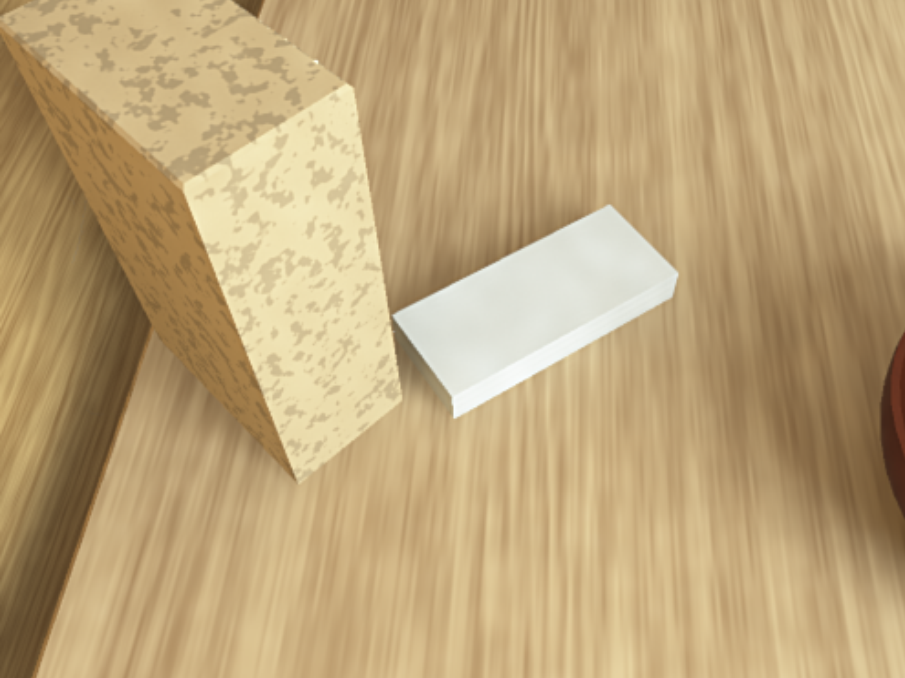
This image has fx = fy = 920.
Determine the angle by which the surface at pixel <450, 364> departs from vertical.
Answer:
around 90°
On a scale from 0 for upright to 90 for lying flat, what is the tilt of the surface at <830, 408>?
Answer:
around 90°
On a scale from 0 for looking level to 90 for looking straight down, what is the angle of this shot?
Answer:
around 55°
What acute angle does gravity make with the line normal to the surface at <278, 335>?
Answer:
around 90°
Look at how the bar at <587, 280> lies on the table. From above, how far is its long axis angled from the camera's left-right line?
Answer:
around 32°
